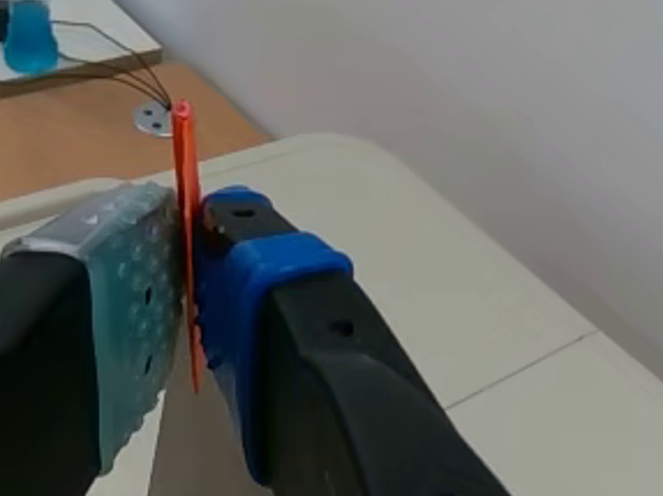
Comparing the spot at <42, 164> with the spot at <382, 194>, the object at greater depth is the spot at <42, 164>.
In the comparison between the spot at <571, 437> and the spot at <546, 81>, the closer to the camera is the spot at <571, 437>.
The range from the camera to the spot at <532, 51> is 767 millimetres.
